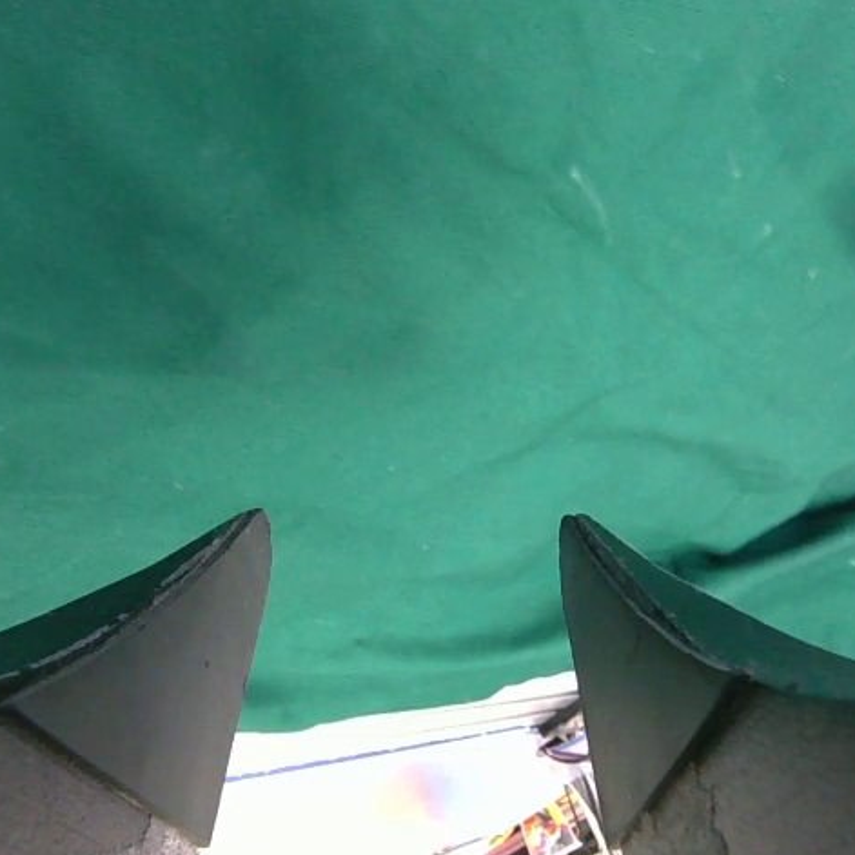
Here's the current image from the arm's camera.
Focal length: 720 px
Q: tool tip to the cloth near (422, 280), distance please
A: 0.059 metres
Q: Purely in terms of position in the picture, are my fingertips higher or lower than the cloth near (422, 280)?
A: lower
